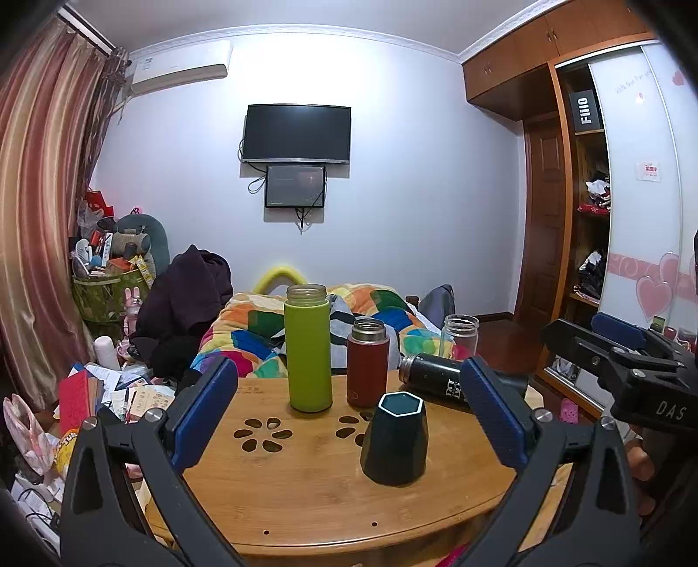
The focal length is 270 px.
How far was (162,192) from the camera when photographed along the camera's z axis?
1.524 metres

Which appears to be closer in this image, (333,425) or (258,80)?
(333,425)

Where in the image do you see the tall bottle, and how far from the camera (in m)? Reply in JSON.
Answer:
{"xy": [307, 347], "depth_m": 0.342}

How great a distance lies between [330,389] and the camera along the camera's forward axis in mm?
370

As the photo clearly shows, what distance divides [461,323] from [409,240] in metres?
1.668

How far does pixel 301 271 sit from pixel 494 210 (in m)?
1.783

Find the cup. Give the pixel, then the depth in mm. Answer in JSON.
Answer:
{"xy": [393, 438], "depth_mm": 219}

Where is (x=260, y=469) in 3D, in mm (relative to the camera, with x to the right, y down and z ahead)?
(-100, 210, 234)

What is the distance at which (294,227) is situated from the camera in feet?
5.965

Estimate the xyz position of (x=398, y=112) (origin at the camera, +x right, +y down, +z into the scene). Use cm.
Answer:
(37.6, -131.2, 175.8)

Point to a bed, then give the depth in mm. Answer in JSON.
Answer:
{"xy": [379, 307], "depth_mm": 1060}

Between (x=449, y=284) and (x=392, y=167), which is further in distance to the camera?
(x=449, y=284)

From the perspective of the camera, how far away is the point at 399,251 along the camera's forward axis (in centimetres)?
202.3

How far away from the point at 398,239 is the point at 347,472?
187.4 centimetres

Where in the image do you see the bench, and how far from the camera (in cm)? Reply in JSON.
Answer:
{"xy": [305, 488], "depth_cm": 21.5}

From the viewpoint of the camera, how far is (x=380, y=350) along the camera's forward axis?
0.358m

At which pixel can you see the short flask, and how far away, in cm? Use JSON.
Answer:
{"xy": [367, 363], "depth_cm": 35.7}

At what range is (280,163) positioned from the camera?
1.644 meters

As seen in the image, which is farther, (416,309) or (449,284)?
(449,284)

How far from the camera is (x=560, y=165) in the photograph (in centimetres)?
161.7

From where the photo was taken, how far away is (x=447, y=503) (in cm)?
18.6

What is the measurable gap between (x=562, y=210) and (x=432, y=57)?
68.95 inches
